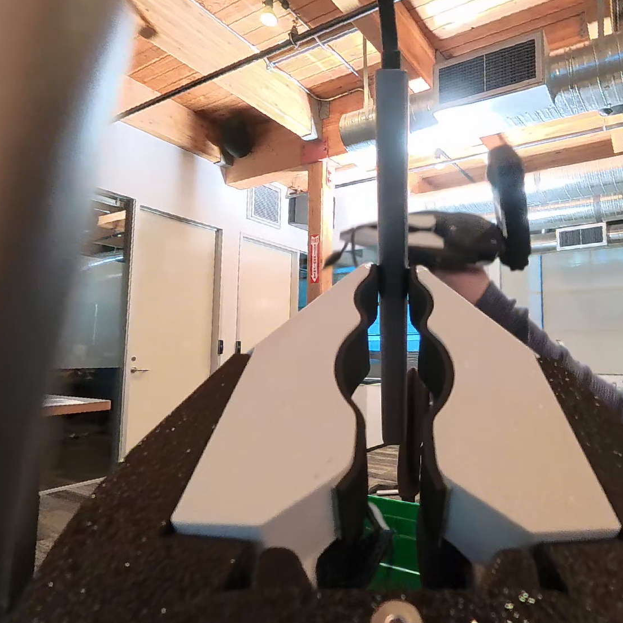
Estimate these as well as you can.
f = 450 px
(1) Looking at this photo, what's the depth of the spot at (582, 463)?
Solution: 6.6 centimeters
(2) What's the z-distance of the spot at (130, 522) from the camera?
Solution: 7.0 centimeters
(3) Next: the spot at (286, 138) or the spot at (397, 271), which is closer to the camera?
Solution: the spot at (397, 271)
(4) What is the distance between the camera and the spot at (252, 425)?
Solution: 8.2 centimeters
(5) Give me the depth of the spot at (574, 175).
Solution: 436.8 centimeters
(6) Say the depth of the spot at (139, 240).
Solution: 451.1 centimeters
